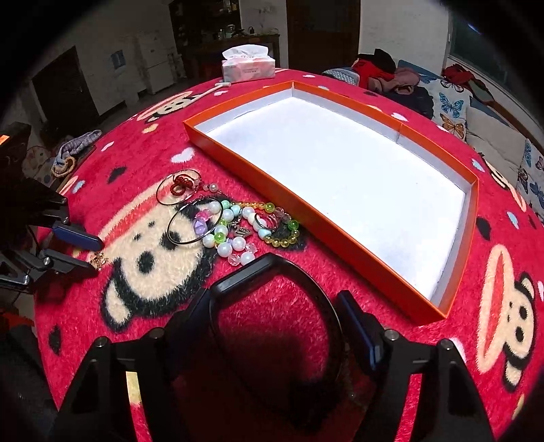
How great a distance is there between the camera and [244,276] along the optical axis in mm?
109

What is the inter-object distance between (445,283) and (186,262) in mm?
188

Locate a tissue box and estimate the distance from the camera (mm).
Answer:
(248, 64), 349 mm

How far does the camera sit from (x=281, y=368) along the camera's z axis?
0.100 m

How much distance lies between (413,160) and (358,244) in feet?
0.564

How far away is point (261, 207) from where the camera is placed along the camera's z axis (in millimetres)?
160

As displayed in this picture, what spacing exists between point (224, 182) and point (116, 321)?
0.151 m

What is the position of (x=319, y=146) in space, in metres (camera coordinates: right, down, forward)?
(0.050, -0.095, 0.206)

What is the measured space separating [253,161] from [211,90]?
0.307 meters

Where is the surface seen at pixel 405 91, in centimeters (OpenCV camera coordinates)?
(87.6, -94.7, 92.2)

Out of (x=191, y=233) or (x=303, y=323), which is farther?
(x=191, y=233)

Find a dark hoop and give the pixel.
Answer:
(193, 221)

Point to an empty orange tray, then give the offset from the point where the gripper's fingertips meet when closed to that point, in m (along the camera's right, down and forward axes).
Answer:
[343,234], offset (0.039, -0.037, -0.015)

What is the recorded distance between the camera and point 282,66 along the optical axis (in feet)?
6.354

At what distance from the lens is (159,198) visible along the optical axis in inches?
7.04

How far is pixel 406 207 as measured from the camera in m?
0.158

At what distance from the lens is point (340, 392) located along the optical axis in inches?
3.57

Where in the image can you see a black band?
(272, 272)

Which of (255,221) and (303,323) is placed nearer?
(303,323)

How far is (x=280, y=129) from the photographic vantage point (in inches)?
8.98

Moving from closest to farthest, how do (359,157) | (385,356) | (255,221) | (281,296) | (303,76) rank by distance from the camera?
(385,356) < (281,296) < (255,221) < (359,157) < (303,76)
